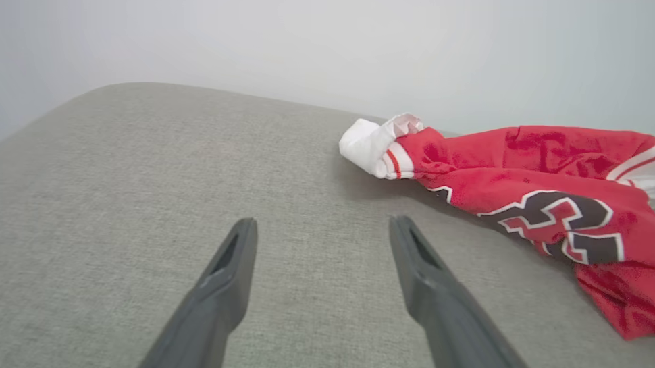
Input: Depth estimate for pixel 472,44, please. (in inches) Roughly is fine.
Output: 20 in
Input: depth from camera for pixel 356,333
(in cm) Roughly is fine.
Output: 19 cm
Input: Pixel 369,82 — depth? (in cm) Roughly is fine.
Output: 56 cm
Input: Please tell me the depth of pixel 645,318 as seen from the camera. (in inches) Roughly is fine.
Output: 8 in
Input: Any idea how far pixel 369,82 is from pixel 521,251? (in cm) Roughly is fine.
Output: 39 cm
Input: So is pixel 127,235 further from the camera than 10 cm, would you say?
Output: Yes
